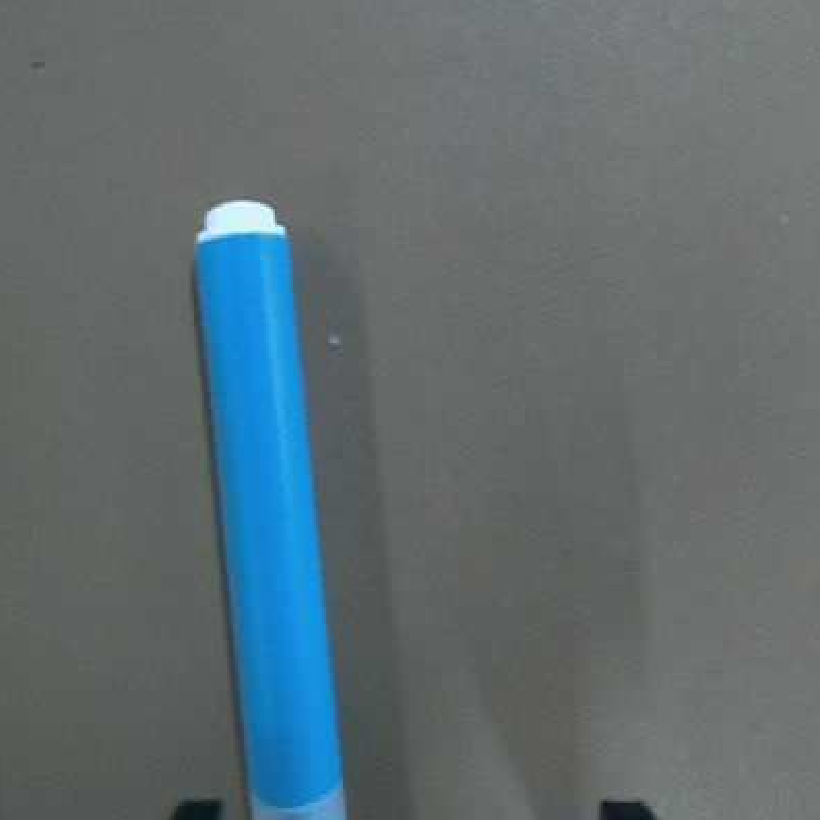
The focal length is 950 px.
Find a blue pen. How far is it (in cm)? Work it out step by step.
Pixel: (246, 284)
Endpoints: (222, 518), (313, 508)
Apparent span = √((313 - 222)² + (518 - 508)²) = 92 px
Real span ≈ 1.5 cm
Distance = focal length × real span / apparent span = 950 × 1.5 / 92 = 15.5 cm
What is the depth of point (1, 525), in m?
0.168
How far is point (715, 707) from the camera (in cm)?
16.2
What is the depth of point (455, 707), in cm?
16.3
